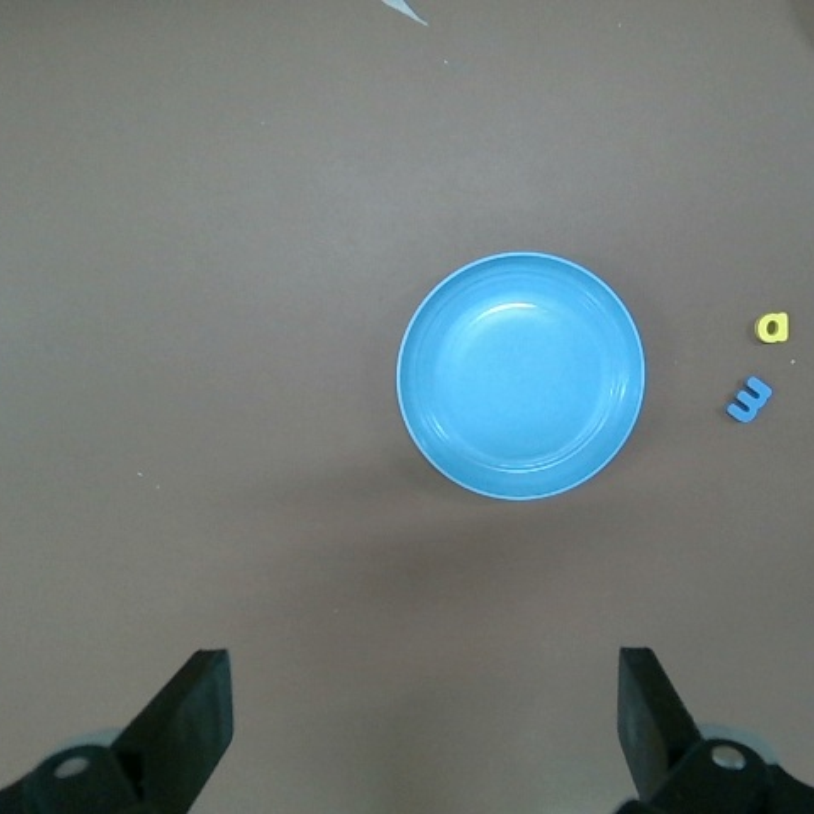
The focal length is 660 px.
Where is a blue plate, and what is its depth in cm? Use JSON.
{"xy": [521, 355], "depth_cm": 53.6}
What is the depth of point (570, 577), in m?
0.57
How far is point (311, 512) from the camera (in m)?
0.56
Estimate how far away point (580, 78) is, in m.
0.51
